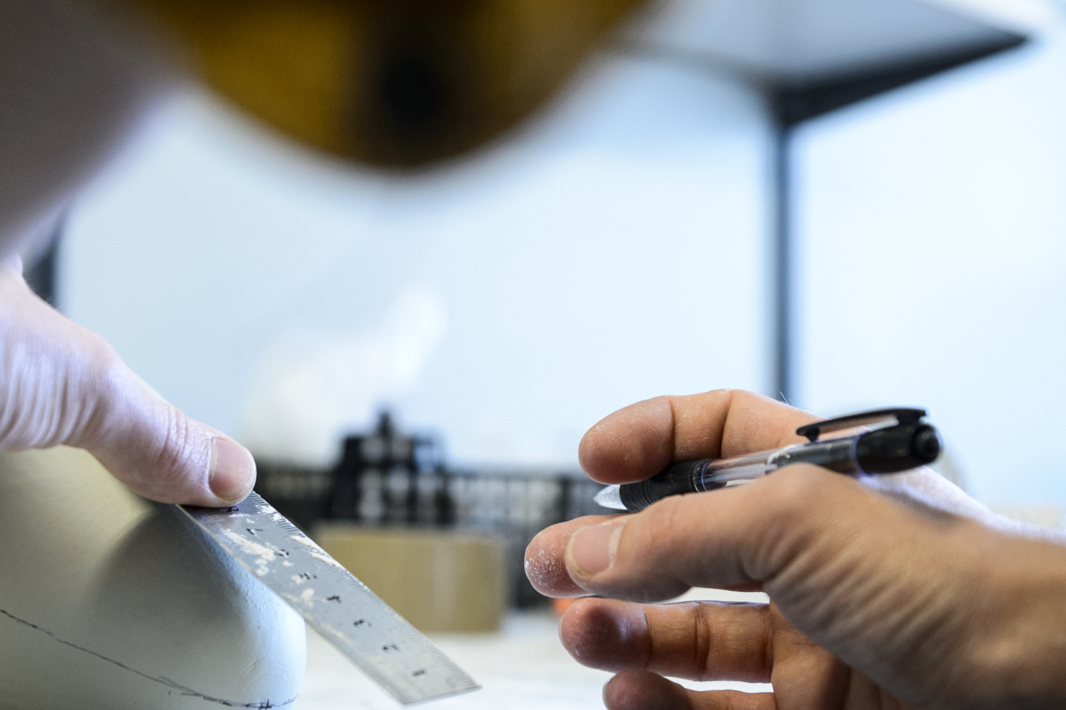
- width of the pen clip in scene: 0.5 centimetres.
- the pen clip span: 4.8 centimetres.
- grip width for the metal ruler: 2.5 centimetres.
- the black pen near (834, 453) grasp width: 1.2 centimetres.
